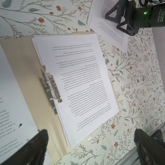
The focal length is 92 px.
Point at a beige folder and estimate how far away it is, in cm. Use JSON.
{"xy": [22, 68], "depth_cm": 22.5}
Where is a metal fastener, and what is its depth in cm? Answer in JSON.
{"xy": [50, 88], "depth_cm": 24.7}
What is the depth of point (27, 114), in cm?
21.9
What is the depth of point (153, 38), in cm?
61.3
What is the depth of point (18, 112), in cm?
21.0
